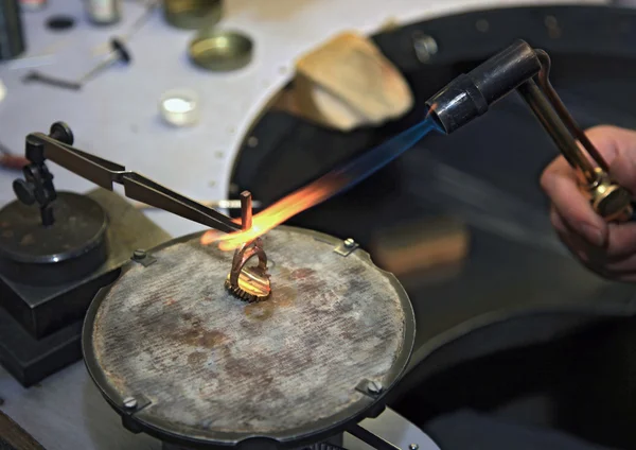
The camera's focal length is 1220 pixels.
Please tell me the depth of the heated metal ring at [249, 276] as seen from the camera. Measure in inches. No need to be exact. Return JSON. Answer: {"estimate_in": 24}
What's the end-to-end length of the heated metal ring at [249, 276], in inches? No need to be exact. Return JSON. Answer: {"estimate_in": 1}
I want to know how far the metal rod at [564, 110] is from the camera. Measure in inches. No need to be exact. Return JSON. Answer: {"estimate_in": 26}
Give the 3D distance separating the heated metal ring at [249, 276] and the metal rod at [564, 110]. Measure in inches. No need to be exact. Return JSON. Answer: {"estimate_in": 8}
